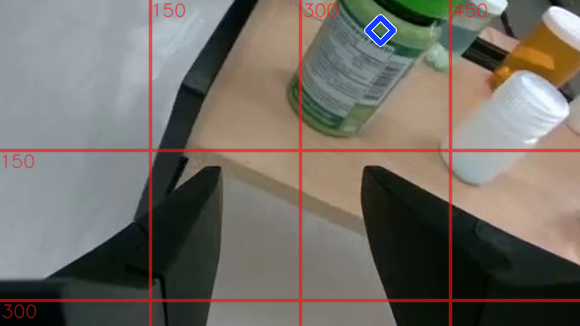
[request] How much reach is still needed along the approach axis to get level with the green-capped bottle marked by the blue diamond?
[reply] 8.6 cm
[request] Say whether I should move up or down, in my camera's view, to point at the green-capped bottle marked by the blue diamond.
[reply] up
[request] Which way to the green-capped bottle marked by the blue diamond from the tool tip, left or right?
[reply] right
